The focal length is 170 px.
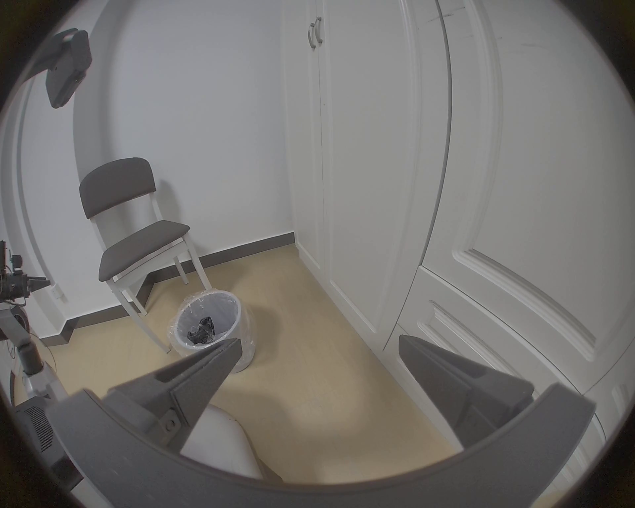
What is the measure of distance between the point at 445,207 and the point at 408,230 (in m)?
0.093

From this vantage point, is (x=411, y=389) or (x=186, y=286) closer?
(x=411, y=389)

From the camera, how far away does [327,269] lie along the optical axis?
0.731 m

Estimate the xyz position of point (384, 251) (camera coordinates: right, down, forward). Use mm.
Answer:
(159, -10, 394)

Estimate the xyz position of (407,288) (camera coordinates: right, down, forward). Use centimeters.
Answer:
(20.0, 7.3, 35.1)

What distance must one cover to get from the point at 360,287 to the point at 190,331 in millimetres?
581

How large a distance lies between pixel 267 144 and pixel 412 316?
111.3cm

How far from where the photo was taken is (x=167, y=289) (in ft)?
2.867

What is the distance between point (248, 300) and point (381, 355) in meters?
0.662

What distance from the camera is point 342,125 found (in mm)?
380

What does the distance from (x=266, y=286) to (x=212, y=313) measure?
1.301 ft

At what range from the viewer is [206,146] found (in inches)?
29.84

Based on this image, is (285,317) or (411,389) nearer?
(411,389)

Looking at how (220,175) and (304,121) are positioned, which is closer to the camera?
(304,121)

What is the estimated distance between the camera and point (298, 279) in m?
0.967

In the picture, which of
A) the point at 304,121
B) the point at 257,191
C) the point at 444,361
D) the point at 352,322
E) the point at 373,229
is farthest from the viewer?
the point at 257,191

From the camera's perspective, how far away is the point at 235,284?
93.4 cm

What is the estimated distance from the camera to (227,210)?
3.233ft

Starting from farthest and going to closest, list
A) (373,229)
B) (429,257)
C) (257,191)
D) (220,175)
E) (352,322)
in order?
(257,191), (220,175), (352,322), (373,229), (429,257)

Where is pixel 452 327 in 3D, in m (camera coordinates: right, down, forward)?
(0.253, 0.135, 0.257)

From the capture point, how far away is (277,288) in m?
0.911

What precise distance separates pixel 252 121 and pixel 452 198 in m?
1.075

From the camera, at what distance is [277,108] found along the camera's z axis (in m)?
0.818
